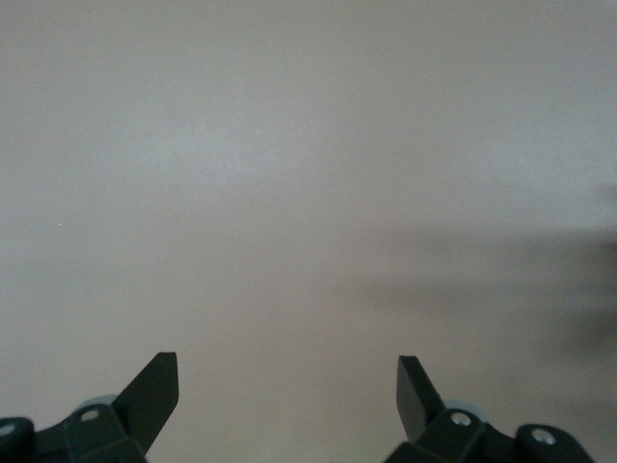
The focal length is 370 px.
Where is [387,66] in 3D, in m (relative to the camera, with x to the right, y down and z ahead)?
(0.119, -0.267, 0.585)

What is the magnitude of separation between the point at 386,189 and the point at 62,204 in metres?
0.554

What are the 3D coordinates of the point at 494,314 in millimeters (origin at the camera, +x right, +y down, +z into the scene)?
(305, 133, 622)

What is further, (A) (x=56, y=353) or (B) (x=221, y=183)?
(A) (x=56, y=353)

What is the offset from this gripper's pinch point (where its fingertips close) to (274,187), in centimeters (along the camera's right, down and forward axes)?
(-5.1, -14.1, 45.3)

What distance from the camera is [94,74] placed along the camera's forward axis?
2.009 ft

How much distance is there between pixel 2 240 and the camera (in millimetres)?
655

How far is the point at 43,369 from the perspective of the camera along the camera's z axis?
67.9 cm

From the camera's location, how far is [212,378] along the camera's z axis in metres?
0.663

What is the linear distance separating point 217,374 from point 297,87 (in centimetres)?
51.0

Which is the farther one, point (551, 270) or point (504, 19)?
point (551, 270)

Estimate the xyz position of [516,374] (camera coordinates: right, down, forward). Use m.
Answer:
(0.348, 0.237, 0.631)

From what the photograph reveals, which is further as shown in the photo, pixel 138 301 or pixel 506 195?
pixel 138 301

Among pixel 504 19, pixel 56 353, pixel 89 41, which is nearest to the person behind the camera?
pixel 504 19

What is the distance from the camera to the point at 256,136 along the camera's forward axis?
609 millimetres

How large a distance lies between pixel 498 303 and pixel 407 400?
1.826ft

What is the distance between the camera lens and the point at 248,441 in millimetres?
673

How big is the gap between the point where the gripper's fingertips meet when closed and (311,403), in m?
0.546

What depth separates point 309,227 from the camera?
0.622 meters

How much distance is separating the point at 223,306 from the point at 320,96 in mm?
385

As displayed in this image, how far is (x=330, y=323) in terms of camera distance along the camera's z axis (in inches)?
25.14

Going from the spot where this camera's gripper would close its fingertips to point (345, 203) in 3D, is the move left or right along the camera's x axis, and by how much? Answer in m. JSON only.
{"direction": "right", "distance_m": 0.066}

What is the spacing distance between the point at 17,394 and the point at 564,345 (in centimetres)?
97.6

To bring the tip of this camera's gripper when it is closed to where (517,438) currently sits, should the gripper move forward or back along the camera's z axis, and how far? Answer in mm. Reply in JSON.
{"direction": "back", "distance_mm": 62}

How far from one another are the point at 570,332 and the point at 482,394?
0.179 meters

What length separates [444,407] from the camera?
0.387 feet

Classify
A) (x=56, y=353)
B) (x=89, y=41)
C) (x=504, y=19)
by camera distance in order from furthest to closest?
1. (x=56, y=353)
2. (x=89, y=41)
3. (x=504, y=19)
